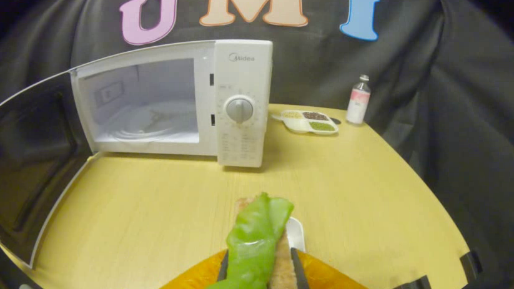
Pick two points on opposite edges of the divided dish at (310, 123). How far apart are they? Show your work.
Physical size ~ 19.9 cm
Edge pixels: (274, 118), (338, 126)
Size in the image = sqrt((338 - 274)**2 + (126 - 118)**2) = 64 px
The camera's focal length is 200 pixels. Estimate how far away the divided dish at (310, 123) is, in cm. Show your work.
Depth = focal length * physical size / size in the image = 200 * 19.9 / 64 = 62.2 cm
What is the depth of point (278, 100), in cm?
71.4
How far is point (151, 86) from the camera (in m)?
0.423
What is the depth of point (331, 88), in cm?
67.6
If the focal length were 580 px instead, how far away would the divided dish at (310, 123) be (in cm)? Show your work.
Depth = focal length * physical size / size in the image = 580 * 19.9 / 64 = 180.3 cm
